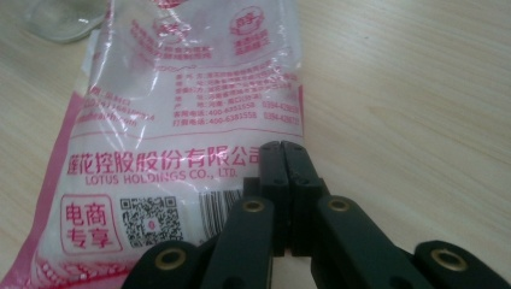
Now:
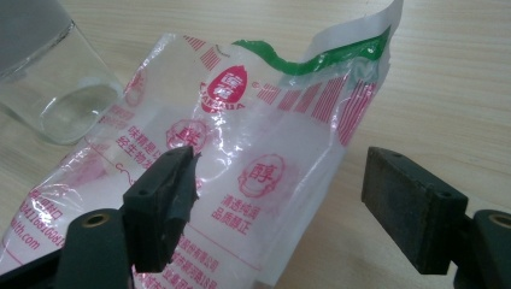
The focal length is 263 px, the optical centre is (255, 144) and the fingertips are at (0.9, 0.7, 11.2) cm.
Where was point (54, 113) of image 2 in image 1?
[41, 9]
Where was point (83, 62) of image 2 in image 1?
out of view
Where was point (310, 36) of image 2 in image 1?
out of view
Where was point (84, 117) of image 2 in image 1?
[75, 21]
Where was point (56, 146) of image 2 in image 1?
[45, 41]
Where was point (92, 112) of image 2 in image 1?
[78, 20]
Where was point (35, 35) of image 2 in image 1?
out of view
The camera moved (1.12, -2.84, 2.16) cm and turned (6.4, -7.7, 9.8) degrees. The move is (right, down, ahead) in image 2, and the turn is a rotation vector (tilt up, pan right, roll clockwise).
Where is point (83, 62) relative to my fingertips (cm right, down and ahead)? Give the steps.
Same point in image 1: out of view, so can't triangulate
Estimated depth ≈ 18.7 cm
Right of the camera = (x - centre x) · depth / focal length = (83 - 255) · 18.7 / 263 = -12.2 cm
Down from the camera = (y - centre y) · depth / focal length = (62 - 144) · 18.7 / 263 = -5.8 cm
Offset = (right, down, depth) - fingertips = (-12.2, -5.8, 18.7) - (0.9, 0.7, 11.2) = (-13.1, -6.5, 7.5) cm
Is that point where the fingertips would close? no
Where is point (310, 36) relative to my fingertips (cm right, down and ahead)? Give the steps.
Same point in image 1: out of view, so can't triangulate
Estimated depth ≈ 23.4 cm
Right of the camera = (x - centre x) · depth / focal length = (310 - 255) · 23.4 / 263 = 4.9 cm
Down from the camera = (y - centre y) · depth / focal length = (36 - 144) · 23.4 / 263 = -9.6 cm
Offset = (right, down, depth) - fingertips = (4.9, -9.6, 23.4) - (0.9, 0.7, 11.2) = (4.0, -10.3, 12.2) cm
Is that point where the fingertips would close? no
